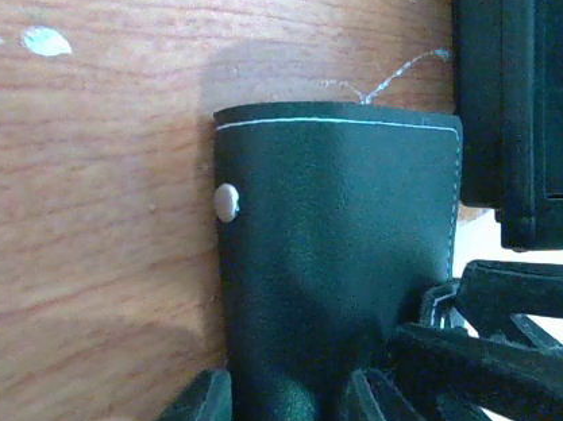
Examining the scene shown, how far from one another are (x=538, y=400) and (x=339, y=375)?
0.105 feet

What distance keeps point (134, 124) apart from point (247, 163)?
0.77 inches

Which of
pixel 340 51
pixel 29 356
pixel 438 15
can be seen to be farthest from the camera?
pixel 438 15

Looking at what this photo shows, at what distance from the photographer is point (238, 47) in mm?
86

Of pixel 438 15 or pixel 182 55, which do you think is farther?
pixel 438 15

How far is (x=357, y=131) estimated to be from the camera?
9.1 cm

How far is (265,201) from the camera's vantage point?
8.4 centimetres

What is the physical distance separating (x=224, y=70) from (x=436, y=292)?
0.07 m

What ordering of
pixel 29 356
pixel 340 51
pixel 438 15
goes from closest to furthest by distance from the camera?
pixel 29 356
pixel 340 51
pixel 438 15

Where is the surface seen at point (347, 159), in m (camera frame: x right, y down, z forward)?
(0.011, -0.009, 0.090)

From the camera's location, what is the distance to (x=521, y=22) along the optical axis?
5.75 inches

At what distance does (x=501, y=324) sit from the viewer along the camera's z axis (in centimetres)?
11.9

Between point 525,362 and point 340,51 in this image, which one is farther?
point 340,51

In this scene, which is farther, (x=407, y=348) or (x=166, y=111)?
(x=407, y=348)

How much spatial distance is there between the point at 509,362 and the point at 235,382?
45 millimetres

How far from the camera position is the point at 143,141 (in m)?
0.07

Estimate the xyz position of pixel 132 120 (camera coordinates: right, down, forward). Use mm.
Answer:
(-20, -12, 72)

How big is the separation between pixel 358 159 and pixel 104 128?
43mm

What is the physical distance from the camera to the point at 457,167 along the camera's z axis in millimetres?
126

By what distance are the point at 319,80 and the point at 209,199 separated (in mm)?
36

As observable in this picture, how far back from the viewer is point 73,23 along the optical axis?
0.07 m

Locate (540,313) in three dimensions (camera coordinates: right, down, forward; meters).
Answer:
(0.056, 0.022, 0.114)

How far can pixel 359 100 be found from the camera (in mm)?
115
